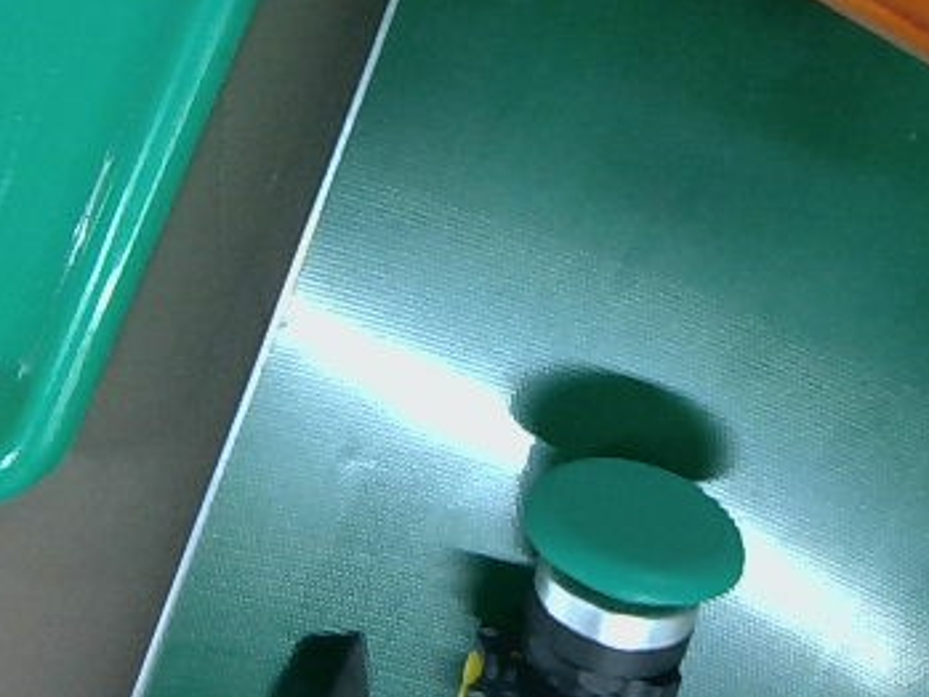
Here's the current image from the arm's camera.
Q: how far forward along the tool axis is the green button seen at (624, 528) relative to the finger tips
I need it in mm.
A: 46
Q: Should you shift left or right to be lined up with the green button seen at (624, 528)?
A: left
